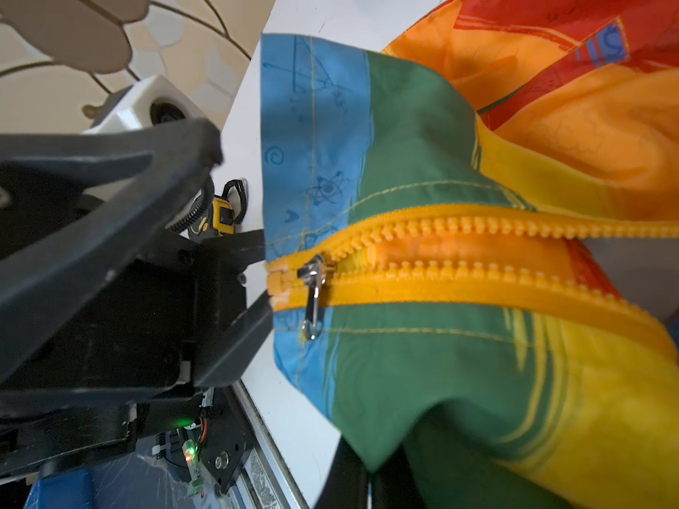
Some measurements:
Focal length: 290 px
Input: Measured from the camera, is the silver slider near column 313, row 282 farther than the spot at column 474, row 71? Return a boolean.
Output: false
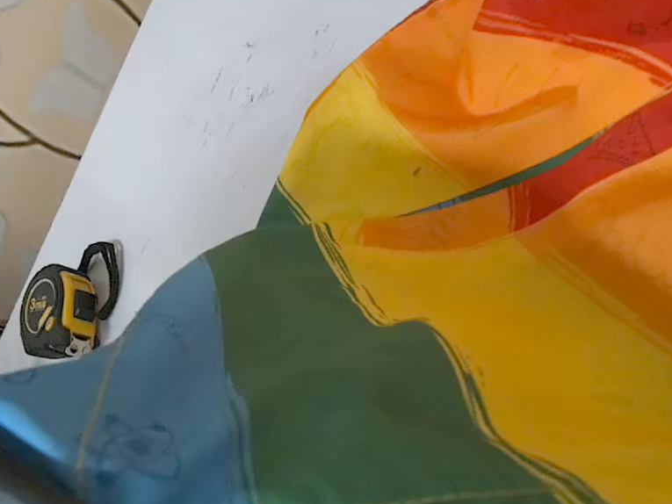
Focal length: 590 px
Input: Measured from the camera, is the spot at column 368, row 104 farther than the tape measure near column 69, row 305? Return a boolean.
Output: false
